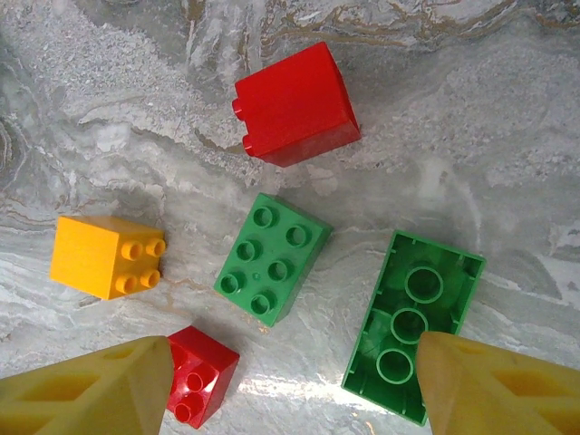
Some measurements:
Should I advise someone starting from the upside-down green brick at 412,327 to search to the left in the image for the studded green brick at 273,258?
=> Yes.
To tow the studded green brick at 273,258 farther from the upside-down green brick at 412,327, which way should the robot drag it, left or right?
=> Left.
